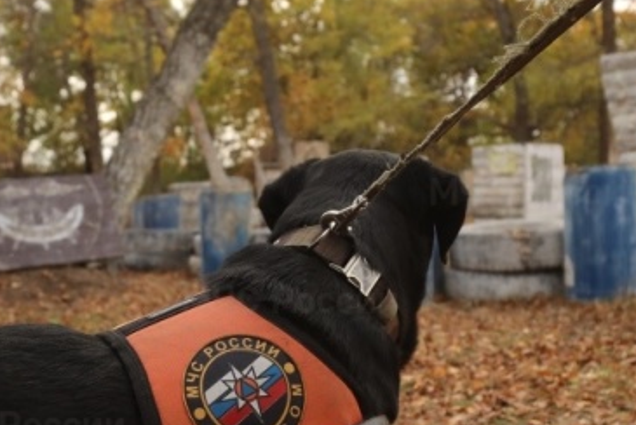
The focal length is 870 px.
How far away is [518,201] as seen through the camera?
2095 cm

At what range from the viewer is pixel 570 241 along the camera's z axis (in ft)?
36.9

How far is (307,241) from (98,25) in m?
20.1

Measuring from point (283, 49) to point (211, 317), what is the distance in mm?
36134

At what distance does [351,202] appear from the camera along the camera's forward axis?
103 inches

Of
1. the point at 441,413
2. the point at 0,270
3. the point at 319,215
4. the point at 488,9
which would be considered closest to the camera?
the point at 319,215

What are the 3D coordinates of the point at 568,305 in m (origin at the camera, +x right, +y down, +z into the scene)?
(3.26, 1.21, 11.20)

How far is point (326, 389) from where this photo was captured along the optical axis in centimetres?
214

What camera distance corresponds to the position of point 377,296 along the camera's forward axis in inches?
95.4

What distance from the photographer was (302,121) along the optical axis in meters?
36.6

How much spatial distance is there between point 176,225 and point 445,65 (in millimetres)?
20720

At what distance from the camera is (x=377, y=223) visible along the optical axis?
2.62 metres

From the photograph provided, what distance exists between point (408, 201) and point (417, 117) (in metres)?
34.5

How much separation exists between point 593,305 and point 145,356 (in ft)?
31.9

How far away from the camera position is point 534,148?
21.2 m

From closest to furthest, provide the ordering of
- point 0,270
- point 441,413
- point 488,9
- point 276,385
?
1. point 276,385
2. point 441,413
3. point 0,270
4. point 488,9

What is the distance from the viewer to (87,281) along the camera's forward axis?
14.6 meters

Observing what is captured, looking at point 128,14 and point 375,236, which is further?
point 128,14

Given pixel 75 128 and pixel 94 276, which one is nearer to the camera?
pixel 94 276

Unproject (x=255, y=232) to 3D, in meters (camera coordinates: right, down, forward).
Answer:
(-1.12, 0.37, 15.66)

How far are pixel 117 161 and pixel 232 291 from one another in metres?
12.9

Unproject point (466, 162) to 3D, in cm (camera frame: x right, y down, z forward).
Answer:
(704, -235, 4126)
